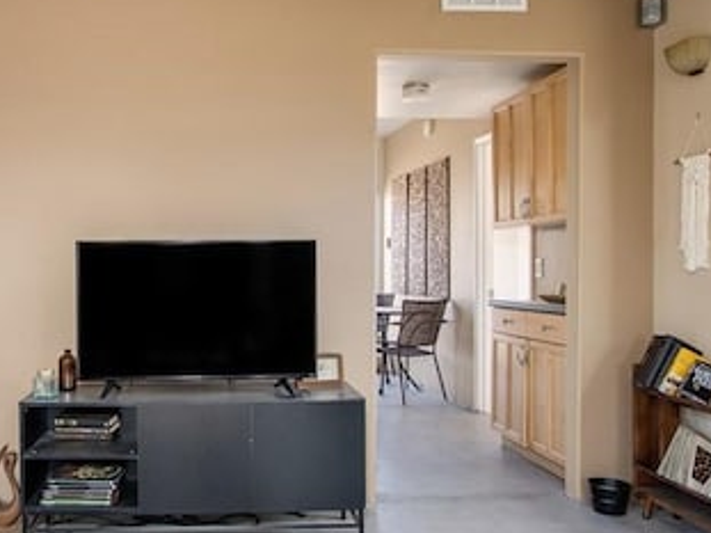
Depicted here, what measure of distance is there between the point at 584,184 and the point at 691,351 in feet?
3.04

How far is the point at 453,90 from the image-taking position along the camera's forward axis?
4.71m

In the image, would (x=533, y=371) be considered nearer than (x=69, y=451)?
No

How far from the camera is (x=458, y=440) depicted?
4.68 metres

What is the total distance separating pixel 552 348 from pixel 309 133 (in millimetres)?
1905

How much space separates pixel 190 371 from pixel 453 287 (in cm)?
381

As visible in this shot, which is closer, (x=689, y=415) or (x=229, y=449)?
(x=229, y=449)

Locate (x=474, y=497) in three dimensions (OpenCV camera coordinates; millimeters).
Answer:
(576, 1210, 3525)

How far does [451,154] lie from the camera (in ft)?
20.3

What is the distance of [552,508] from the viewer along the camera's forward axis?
3.43 m

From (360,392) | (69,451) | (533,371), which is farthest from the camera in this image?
(533,371)

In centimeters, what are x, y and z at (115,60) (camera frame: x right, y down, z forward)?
(-118, -101, 294)

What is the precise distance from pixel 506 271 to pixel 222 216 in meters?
2.79

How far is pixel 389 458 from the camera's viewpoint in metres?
4.10

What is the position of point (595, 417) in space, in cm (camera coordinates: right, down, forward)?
(117, 78, 359)

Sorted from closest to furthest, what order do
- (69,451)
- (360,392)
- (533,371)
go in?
(69,451)
(360,392)
(533,371)

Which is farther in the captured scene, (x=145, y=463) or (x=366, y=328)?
(x=366, y=328)

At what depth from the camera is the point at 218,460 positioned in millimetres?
2600

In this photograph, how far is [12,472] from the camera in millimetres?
2793

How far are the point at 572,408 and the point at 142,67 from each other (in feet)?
9.20

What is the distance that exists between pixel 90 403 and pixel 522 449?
2.83 m

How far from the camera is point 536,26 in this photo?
346 cm

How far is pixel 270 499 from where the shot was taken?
2.65 m
